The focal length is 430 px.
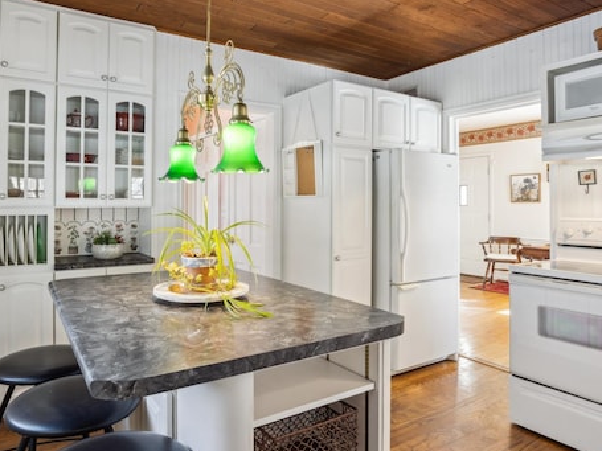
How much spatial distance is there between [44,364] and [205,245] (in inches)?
32.0

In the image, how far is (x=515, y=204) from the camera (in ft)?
24.1

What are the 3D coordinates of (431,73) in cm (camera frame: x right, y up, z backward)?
(118, 139, -402)

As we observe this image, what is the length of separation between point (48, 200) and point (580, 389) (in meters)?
3.18

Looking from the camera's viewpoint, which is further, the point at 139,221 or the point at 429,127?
the point at 429,127

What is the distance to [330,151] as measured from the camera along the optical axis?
10.7 ft

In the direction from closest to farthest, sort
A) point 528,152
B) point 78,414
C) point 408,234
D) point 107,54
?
point 78,414 < point 107,54 < point 408,234 < point 528,152

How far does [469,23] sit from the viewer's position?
3.11 metres

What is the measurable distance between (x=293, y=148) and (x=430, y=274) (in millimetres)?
1499

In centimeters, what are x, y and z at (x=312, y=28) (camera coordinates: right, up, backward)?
(8, 143, -311)

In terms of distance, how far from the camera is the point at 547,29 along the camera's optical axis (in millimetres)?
3238

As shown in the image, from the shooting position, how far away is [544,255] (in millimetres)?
6464

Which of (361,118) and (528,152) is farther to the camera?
(528,152)

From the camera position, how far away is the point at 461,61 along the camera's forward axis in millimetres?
3801

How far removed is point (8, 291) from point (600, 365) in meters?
3.22

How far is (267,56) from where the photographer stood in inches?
142

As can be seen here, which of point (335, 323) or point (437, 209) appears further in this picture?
point (437, 209)

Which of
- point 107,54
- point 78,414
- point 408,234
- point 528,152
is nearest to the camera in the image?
point 78,414

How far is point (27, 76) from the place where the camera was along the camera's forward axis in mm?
2469

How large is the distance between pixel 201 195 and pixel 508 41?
2991 mm

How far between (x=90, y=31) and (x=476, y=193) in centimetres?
682

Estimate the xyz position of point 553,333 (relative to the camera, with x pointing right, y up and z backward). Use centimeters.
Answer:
(136, -59, -250)

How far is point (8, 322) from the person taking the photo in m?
2.43
